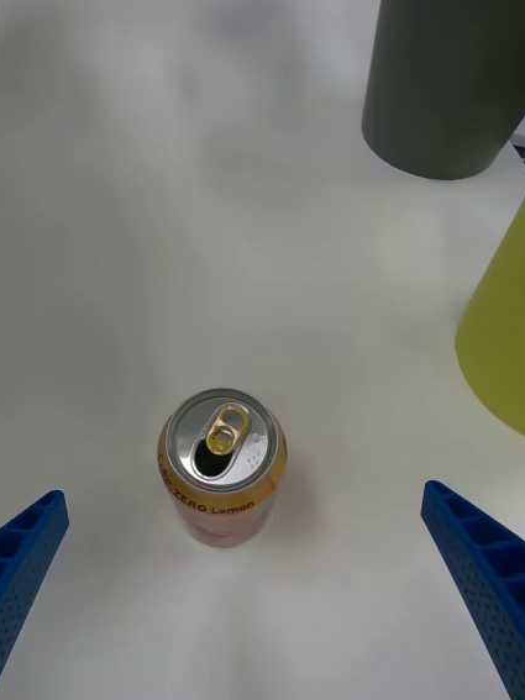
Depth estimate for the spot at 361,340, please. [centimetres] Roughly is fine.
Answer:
42 centimetres
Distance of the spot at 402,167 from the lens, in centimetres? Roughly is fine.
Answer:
54 centimetres
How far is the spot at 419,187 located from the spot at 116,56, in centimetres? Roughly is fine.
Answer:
42 centimetres
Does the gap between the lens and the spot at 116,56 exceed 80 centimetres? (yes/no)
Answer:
no
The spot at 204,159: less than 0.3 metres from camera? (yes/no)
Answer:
no
